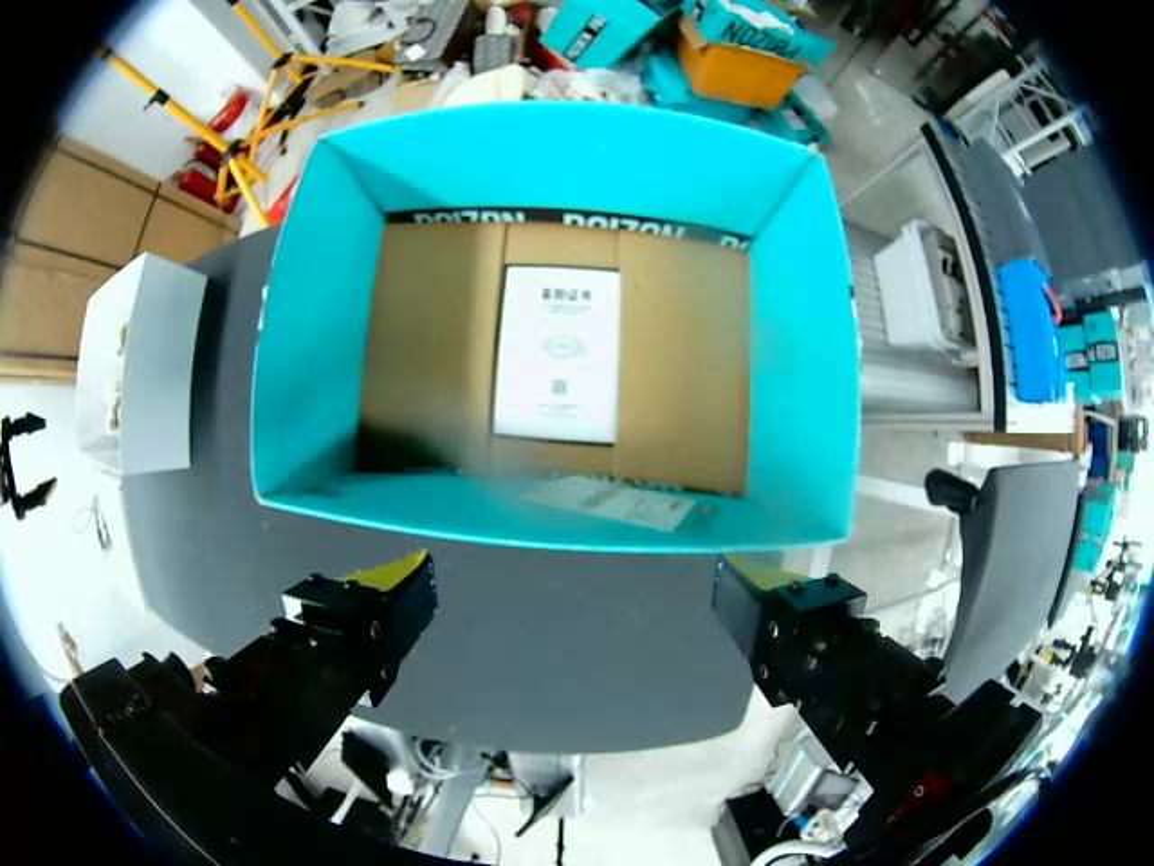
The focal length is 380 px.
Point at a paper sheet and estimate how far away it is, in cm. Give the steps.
Location: (561, 352)
Endpoints: (553, 440), (563, 267)
Apparent size = sqrt((563 - 553)**2 + (440 - 267)**2) = 173 px
True size ~ 16.4 cm
Distance = focal length * true size / apparent size = 380 * 16.4 / 173 = 36.0 cm
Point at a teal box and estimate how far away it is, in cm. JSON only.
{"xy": [298, 361], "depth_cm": 23.4}
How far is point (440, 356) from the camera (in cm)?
34.2
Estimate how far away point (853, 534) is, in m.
0.417
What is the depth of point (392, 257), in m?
0.336
